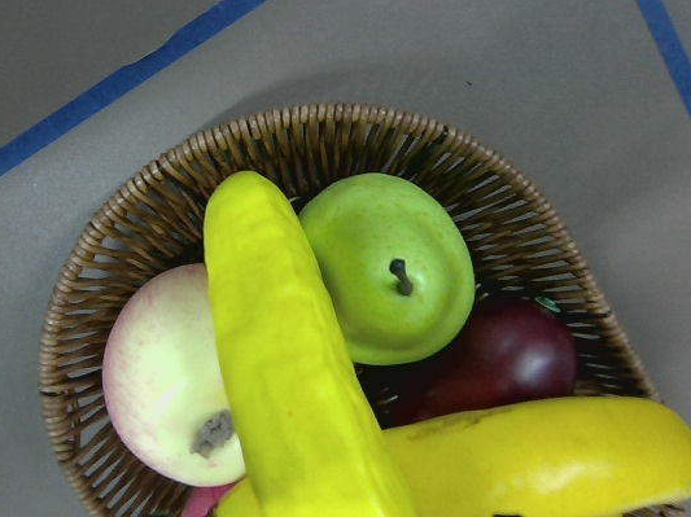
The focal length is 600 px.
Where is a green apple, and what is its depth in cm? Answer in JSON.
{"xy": [393, 254], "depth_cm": 20.4}
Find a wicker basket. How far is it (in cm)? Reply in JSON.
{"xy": [144, 232], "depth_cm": 24.5}
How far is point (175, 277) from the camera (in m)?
0.225
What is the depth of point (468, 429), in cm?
19.6
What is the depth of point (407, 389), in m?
0.237
